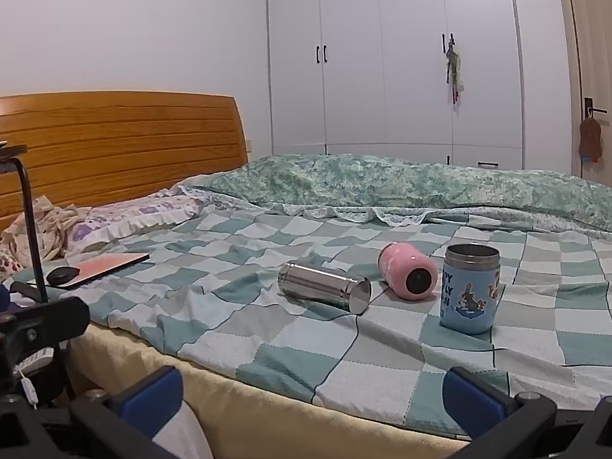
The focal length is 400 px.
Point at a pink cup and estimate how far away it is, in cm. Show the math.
Location: (410, 271)
Edge pixels: (388, 285), (426, 255)
Size in pixels = sqrt((426 - 388)^2 + (285 - 255)^2) = 48 px
Physical size ≈ 8.1 cm
Distance from the camera = focal length * physical size / size in pixels = 400 * 8.1 / 48 = 67.5 cm
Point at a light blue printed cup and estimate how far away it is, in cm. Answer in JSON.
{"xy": [473, 266], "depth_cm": 50.3}
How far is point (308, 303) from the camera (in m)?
0.64
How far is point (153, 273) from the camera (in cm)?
84.5
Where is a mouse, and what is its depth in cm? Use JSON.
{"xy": [63, 273], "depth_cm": 77.5}
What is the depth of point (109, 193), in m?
1.57
